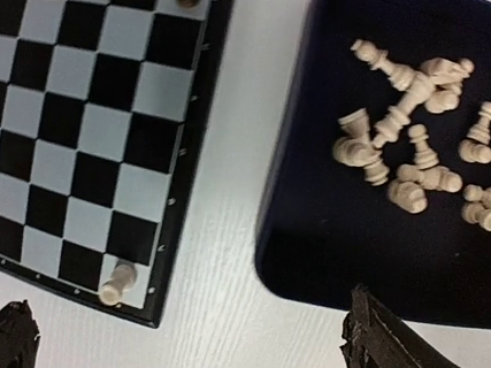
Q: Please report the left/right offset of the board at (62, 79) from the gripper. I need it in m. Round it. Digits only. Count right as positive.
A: -0.08
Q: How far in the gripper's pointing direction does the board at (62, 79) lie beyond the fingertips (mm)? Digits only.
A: 178
